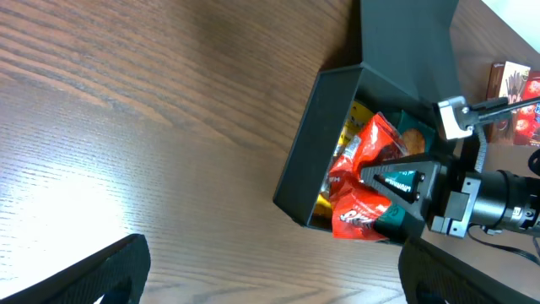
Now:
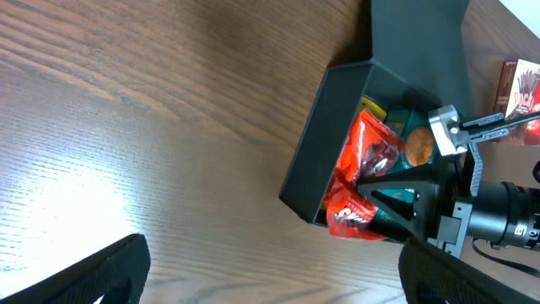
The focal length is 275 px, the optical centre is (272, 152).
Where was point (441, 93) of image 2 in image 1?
[432, 94]
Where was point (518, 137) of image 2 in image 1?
[508, 137]
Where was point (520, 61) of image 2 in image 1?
[507, 63]
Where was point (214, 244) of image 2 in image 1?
[209, 249]
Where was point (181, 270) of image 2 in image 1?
[176, 276]
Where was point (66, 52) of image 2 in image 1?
[56, 59]
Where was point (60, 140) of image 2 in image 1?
[51, 147]
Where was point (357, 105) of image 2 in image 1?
[348, 109]
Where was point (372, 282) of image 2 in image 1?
[367, 284]
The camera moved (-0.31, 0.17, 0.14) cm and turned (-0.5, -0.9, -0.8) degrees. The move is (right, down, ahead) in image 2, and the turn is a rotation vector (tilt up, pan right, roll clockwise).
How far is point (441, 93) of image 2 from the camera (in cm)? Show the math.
Same point in image 1: (432, 94)
Lens distortion: small
With the camera's turn undone = (432, 94) rotated by (0.5, 0.9, 0.8) degrees = (439, 93)
Shift in x = 439 − 441 = -2 px, too small to triangulate
Estimated depth ≈ 33.1 cm
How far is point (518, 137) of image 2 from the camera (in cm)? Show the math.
Same point in image 1: (508, 137)
Lens distortion: small
With the camera's turn undone = (508, 137) rotated by (0.5, 0.9, 0.8) degrees = (516, 138)
Shift in x = 516 − 518 = -2 px, too small to triangulate
Estimated depth ≈ 52.8 cm
